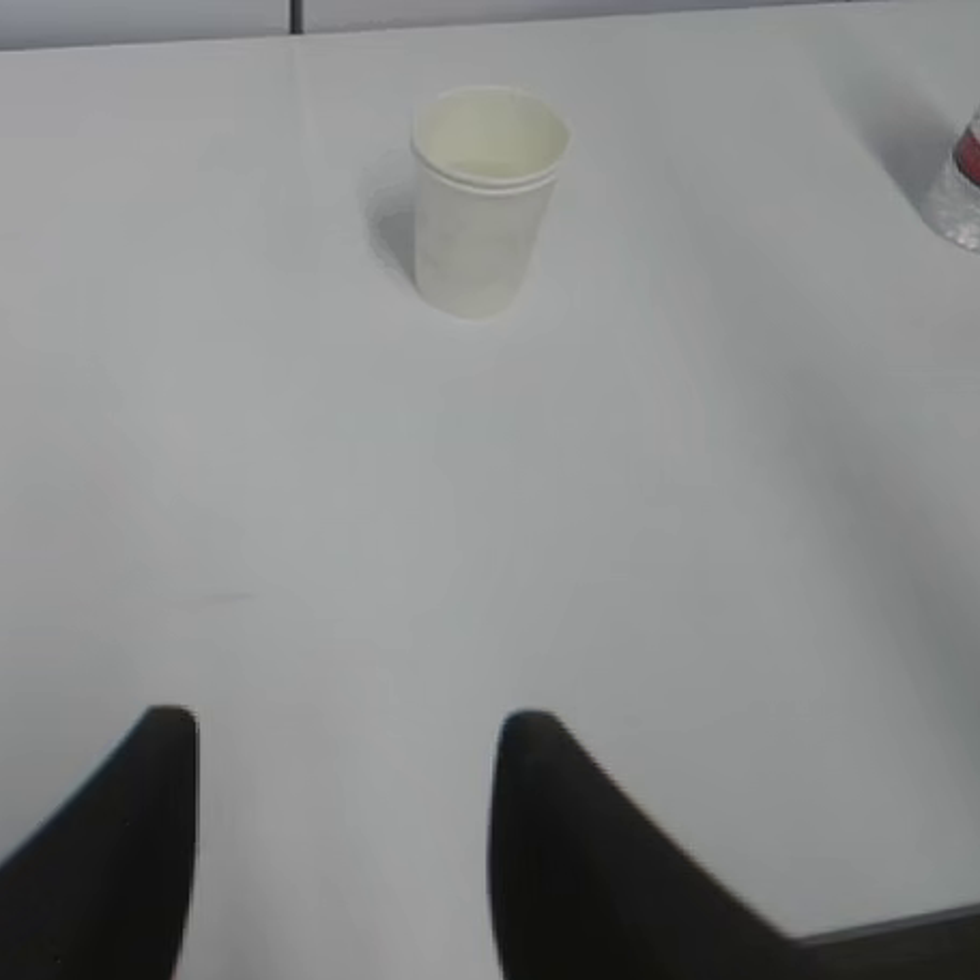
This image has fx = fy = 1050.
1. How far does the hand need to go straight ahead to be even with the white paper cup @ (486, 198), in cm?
That'd be 36.0 centimeters.
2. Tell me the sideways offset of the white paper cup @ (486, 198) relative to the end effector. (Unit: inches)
2.3 inches right, approximately.
